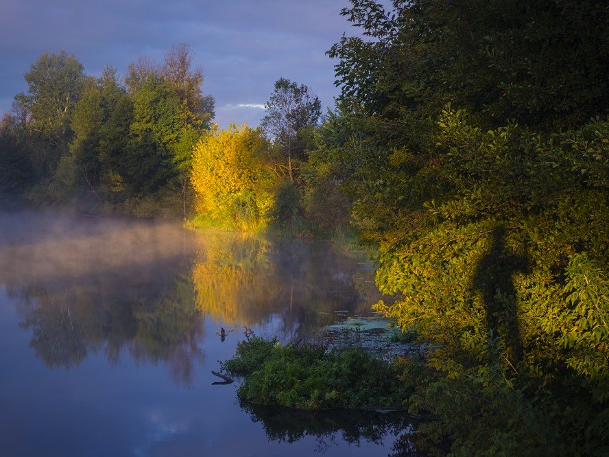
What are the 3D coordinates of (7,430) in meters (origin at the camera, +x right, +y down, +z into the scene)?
(-4.74, 3.23, 11.06)

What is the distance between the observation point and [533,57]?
23.7ft

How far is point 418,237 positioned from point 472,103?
1.80m

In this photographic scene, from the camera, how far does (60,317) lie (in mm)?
19464

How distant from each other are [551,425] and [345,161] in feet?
15.6

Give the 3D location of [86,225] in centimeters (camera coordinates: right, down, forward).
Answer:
(-1629, -23, 5158)

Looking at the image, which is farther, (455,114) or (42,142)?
(42,142)

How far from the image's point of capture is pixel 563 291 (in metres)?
6.57

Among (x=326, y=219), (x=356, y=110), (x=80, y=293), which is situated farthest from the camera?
(x=326, y=219)

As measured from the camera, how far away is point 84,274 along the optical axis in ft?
89.9

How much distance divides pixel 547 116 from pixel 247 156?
3792cm

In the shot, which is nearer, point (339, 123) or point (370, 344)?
point (339, 123)

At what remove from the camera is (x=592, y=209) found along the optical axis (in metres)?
6.41

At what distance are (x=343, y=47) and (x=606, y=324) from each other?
5.46 m

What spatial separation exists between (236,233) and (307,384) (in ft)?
108

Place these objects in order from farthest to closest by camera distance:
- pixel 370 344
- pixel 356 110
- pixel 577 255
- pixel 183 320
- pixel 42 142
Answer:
pixel 42 142 > pixel 183 320 > pixel 370 344 > pixel 356 110 > pixel 577 255

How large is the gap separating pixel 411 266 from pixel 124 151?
159ft

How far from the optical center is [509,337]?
713cm

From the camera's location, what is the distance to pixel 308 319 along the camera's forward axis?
17703 millimetres

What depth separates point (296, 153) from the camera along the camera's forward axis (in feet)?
136

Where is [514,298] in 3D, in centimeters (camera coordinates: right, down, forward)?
(213, 71, 703)

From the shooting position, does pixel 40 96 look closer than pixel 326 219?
No

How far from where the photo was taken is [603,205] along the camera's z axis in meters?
6.35
